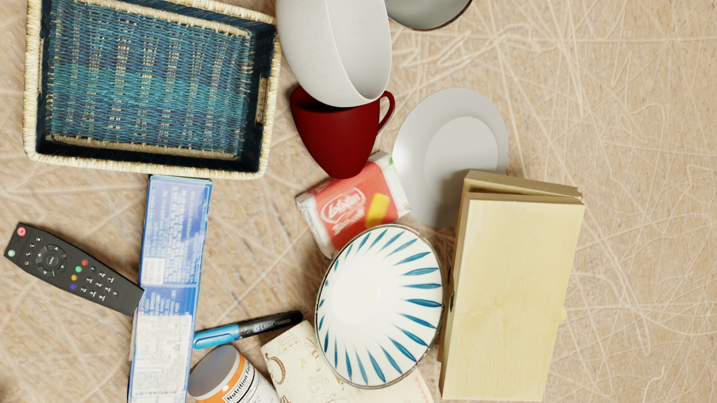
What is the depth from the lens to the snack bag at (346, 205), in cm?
56.6
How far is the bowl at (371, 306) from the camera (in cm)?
57.2
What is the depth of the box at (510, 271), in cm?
58.4
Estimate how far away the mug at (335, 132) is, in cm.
52.3
